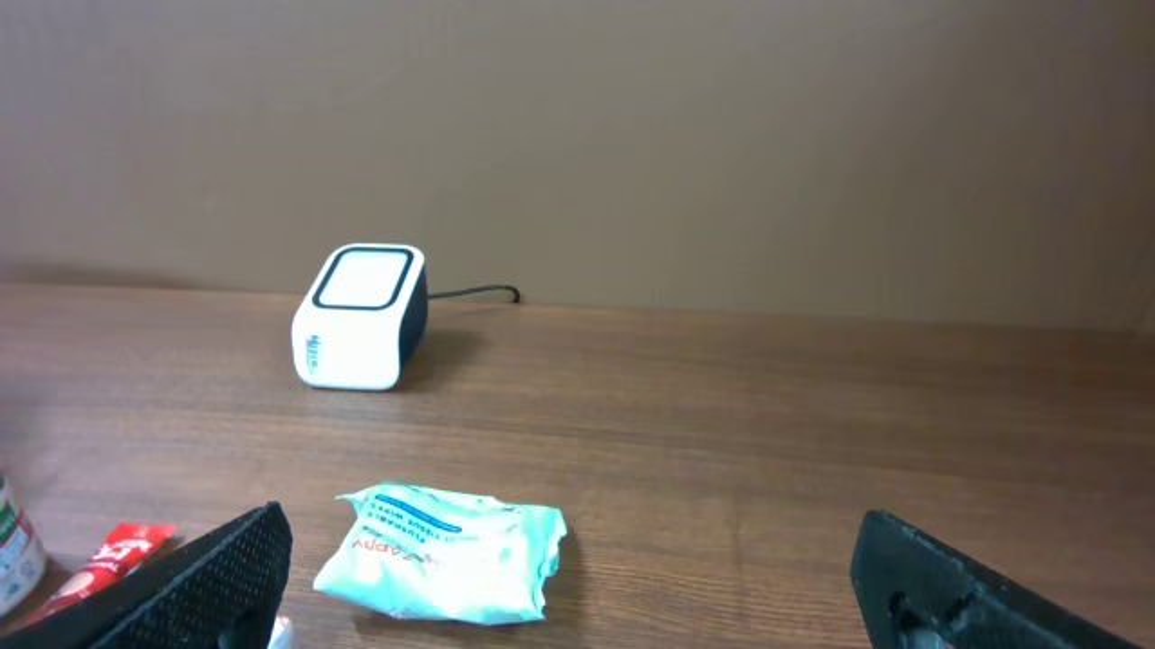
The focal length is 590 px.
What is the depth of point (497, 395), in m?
0.475
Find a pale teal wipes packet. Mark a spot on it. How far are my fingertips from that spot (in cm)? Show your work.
Where the fingertips would meet: pixel (571, 537), depth: about 9.5 cm
Pale teal wipes packet: pixel (446, 556), depth: about 28.7 cm
Ahead = object depth - fingertip depth = 28.7 - 9.5 = 19.2 cm
Right of the fingertips: about -6.2 cm
Down from the fingertips: about 8.0 cm
Total distance = sqrt(ahead^2 + right^2 + down^2) = sqrt(19.2^2 + (-6.2)^2 + 8.0^2) = 21.7 cm
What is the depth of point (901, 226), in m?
0.566
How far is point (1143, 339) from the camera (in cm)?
57.1
